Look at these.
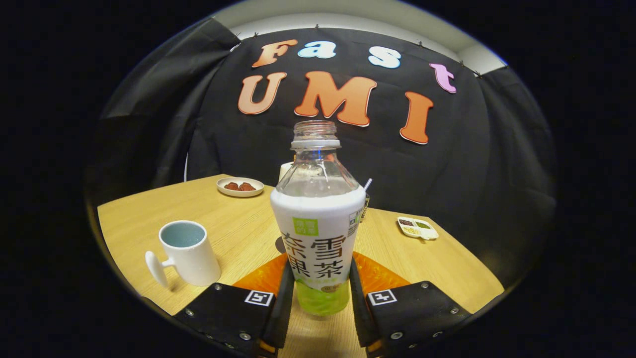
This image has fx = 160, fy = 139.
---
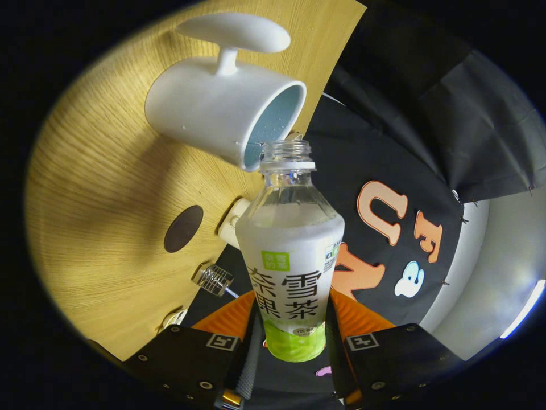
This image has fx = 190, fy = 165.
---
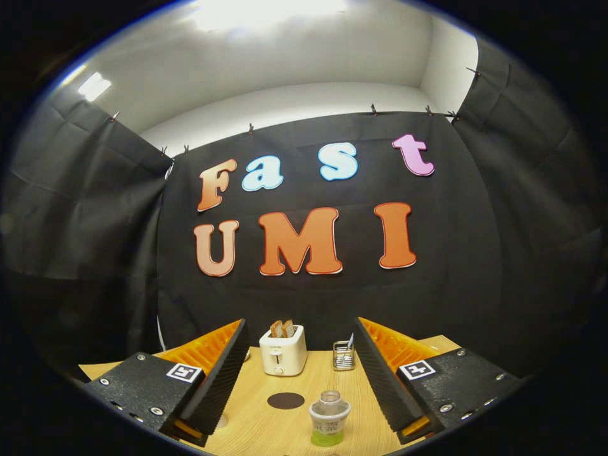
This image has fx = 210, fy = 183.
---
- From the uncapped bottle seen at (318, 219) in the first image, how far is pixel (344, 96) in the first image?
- Around 28.0 in.
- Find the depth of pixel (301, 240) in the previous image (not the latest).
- Around 2.9 in.
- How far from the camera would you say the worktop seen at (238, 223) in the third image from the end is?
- Around 13.3 in.
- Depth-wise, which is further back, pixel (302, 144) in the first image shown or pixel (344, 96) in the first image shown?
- Pixel (344, 96) in the first image shown.
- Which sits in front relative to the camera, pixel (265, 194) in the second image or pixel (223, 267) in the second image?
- Pixel (265, 194) in the second image.
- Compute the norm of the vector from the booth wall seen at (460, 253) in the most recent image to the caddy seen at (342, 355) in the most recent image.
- Around 25.1 in.
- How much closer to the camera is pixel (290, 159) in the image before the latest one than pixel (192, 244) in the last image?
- 35.7 in.
